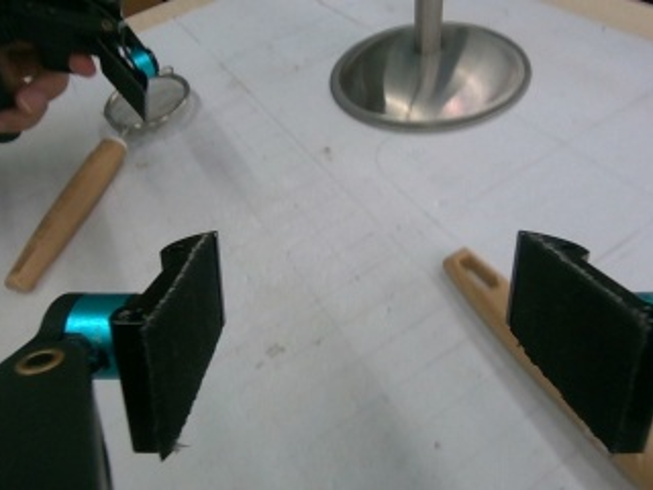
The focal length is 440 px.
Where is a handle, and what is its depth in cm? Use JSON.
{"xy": [84, 188], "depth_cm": 29.1}
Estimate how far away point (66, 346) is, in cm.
6.4
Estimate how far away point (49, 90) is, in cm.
26.1
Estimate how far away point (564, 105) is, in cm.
28.6
